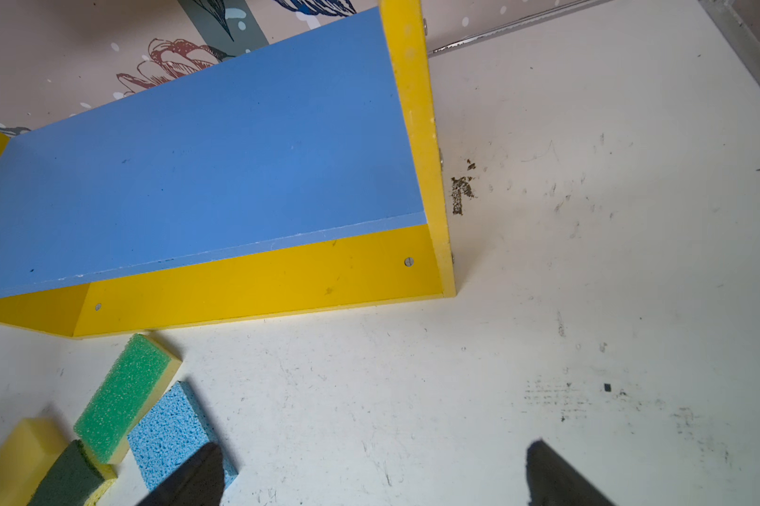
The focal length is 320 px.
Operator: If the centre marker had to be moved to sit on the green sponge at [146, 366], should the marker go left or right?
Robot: Left
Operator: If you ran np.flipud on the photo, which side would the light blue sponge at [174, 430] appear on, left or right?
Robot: Left
